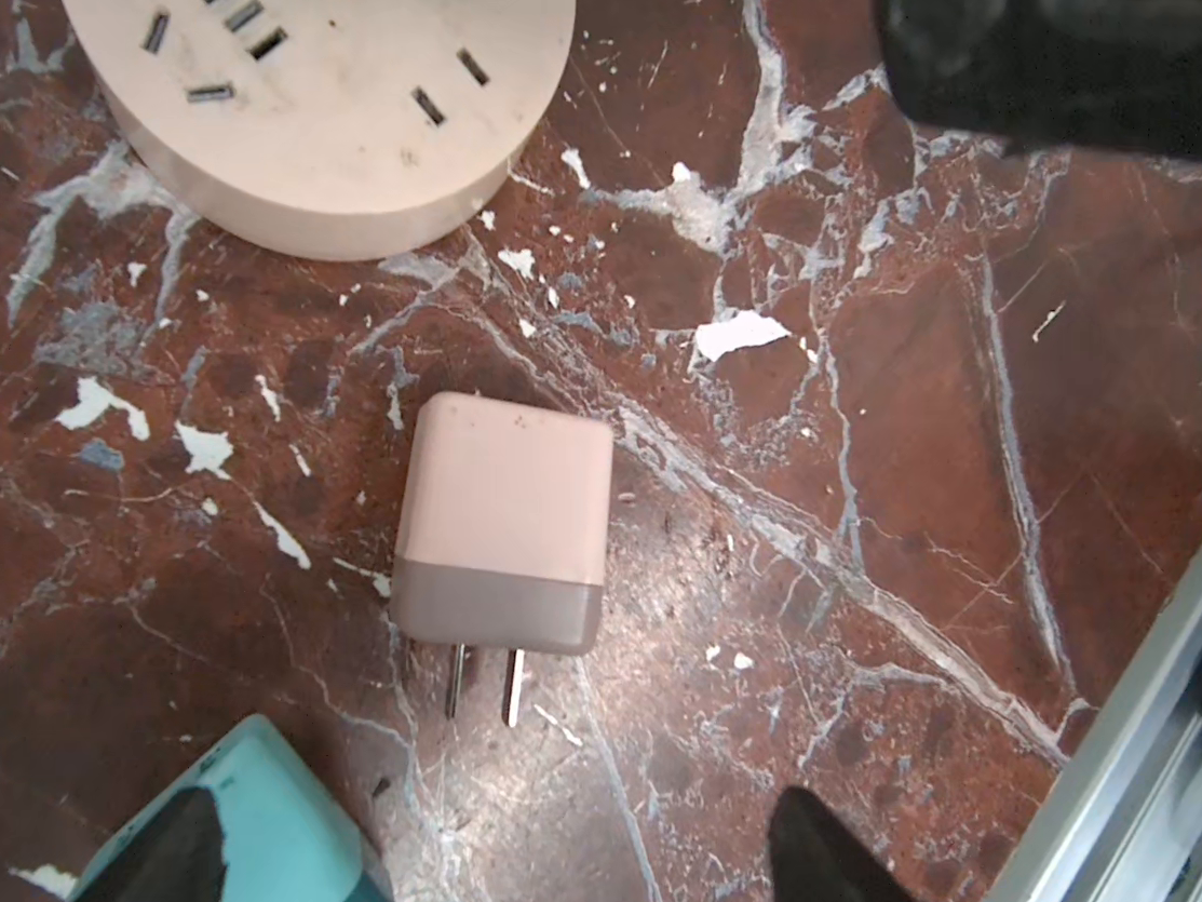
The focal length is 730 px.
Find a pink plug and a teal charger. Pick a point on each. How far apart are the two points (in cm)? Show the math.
Pink plug: pixel (501, 520), depth ≈ 14.4 cm
Teal charger: pixel (277, 884), depth ≈ 12.8 cm
Gap across the image ≈ 7.0 cm
Depth gap = 14.4 − 12.8 = 1.6 cm
Total distance = √(gap across the image² + depth gap²) = √(7.0² + 1.6²) = 7.2 cm
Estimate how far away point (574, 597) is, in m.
0.146
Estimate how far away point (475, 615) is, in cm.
14.1
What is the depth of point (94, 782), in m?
0.145
